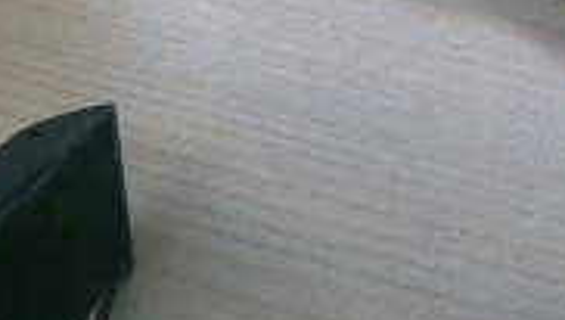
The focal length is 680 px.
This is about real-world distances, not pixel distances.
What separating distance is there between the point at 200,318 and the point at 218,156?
0.97 inches

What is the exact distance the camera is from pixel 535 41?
0.366 feet

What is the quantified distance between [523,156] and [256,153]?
43mm

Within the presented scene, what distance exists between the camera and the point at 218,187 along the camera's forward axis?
108mm

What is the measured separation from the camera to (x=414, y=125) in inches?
4.25

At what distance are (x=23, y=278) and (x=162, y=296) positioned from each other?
0.112 feet

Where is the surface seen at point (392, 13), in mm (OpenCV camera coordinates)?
(20, -26, 116)

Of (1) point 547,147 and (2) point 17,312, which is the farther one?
(1) point 547,147

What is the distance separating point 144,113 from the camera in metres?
0.11

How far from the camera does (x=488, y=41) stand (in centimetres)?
11.2

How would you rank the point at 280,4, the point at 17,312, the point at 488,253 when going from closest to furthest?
the point at 17,312 < the point at 488,253 < the point at 280,4

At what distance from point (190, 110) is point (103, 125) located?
1.24 inches

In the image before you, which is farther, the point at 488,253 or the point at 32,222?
the point at 488,253

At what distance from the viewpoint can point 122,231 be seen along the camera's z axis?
3.53 inches

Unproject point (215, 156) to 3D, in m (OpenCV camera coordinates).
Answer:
(-0.010, -0.001, 0.110)

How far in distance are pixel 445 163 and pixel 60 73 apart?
2.61 inches

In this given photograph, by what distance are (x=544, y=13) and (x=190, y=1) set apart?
0.208ft

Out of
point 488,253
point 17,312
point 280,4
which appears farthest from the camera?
point 280,4

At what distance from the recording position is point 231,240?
104mm

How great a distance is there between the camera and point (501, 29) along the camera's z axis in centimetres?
11.3

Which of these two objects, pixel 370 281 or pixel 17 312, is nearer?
pixel 17 312

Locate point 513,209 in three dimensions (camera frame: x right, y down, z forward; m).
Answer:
(0.036, 0.008, 0.101)

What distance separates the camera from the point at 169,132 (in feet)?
0.37
